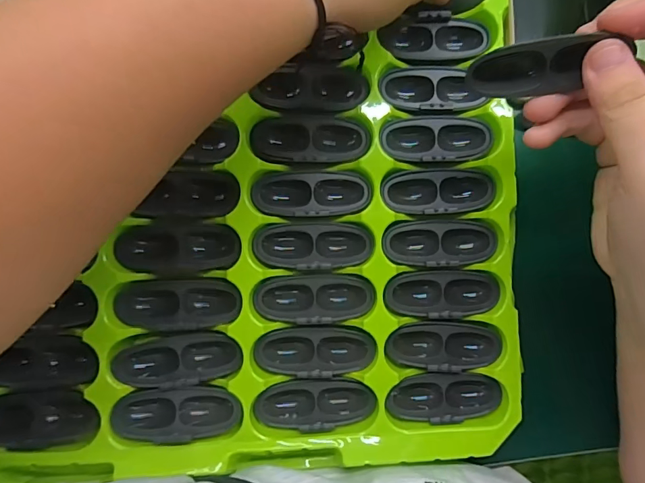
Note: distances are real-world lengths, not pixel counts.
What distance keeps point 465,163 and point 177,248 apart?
0.17 meters

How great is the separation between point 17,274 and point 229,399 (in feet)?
0.40

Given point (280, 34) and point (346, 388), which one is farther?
point (346, 388)

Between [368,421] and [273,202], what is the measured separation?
0.14 meters

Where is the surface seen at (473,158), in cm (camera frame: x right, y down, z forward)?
(9.1, -4.9, 24.1)

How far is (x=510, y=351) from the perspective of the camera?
235 mm

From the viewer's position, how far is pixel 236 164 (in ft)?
0.80

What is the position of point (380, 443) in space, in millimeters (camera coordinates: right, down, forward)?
(34, 114, 237)

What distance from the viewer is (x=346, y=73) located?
0.25 metres

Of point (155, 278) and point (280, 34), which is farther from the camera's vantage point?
point (155, 278)

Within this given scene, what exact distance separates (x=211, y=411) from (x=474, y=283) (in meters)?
0.17

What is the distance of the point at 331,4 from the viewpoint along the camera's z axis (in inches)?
6.48

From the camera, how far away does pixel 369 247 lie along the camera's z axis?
0.819 feet

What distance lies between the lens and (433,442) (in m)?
0.24

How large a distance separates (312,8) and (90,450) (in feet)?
0.81

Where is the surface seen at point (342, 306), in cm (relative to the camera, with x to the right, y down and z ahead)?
(1.3, 3.8, 24.9)

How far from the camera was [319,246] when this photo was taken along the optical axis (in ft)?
0.83

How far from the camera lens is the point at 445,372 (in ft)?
0.80

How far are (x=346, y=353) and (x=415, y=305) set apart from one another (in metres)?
0.05

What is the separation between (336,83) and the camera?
9.97 inches
